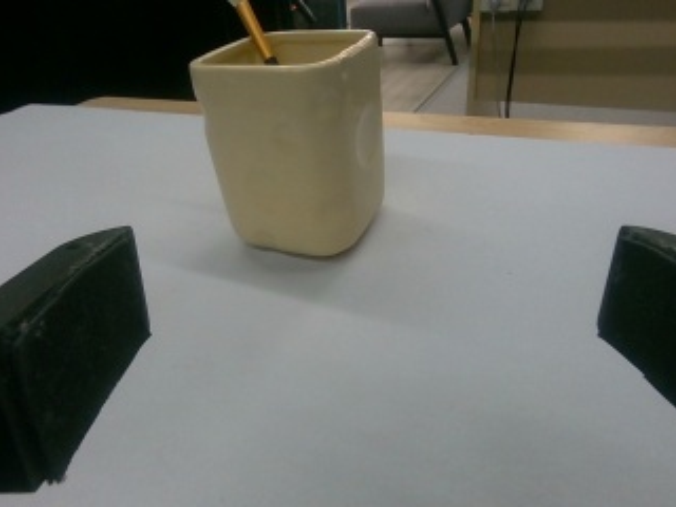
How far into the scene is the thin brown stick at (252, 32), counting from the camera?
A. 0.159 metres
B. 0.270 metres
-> B
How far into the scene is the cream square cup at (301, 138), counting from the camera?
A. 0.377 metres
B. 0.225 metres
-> B
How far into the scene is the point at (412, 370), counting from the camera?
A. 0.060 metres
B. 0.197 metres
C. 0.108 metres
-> B
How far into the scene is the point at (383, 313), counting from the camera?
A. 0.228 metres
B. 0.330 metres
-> A
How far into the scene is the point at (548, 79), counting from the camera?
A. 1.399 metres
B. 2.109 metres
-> A
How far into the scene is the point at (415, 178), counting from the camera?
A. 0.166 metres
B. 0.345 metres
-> B
